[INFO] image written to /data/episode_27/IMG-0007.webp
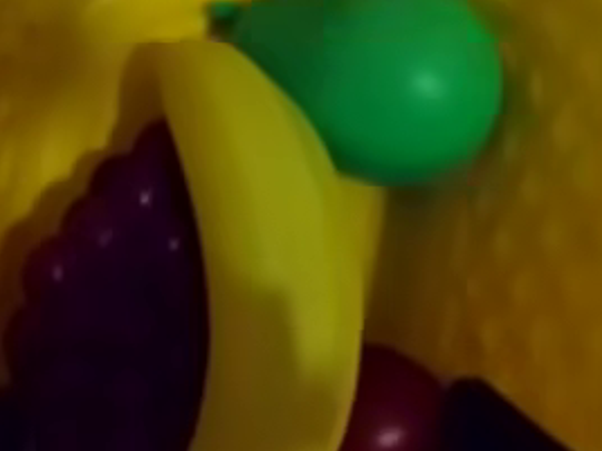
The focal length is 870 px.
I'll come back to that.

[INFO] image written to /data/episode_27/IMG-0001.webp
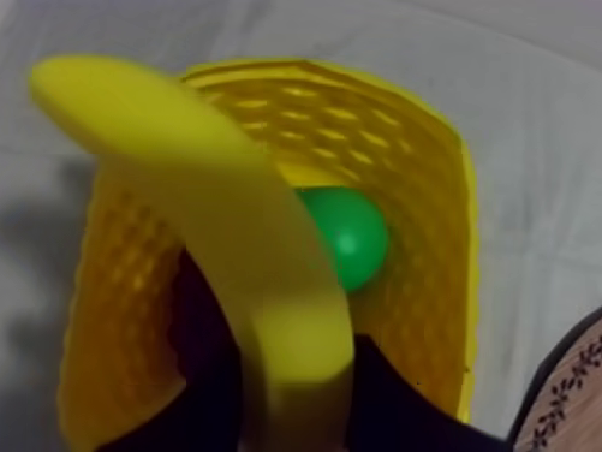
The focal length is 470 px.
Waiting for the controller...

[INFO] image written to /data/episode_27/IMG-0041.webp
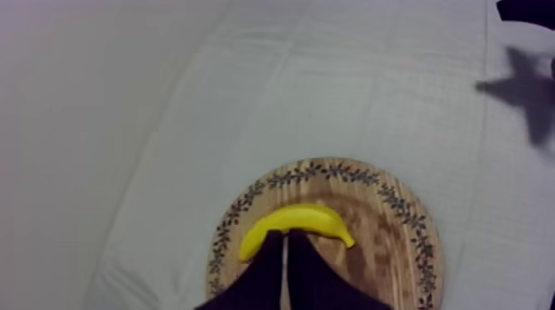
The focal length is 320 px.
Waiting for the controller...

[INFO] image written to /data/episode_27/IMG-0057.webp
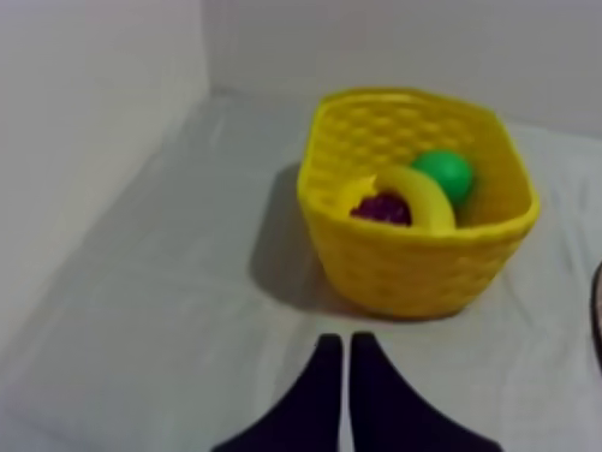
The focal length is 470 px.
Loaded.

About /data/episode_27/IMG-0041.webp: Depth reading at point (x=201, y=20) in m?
0.624 m
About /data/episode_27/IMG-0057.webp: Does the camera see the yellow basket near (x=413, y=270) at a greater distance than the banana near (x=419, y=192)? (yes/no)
no
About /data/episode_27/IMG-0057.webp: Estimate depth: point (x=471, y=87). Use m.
0.644 m
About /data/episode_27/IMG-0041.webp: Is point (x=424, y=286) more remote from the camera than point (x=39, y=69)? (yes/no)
no
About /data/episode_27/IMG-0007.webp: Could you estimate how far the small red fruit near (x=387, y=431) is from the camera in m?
0.248 m
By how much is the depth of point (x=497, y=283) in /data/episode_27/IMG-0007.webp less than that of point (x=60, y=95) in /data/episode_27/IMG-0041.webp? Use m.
0.174 m
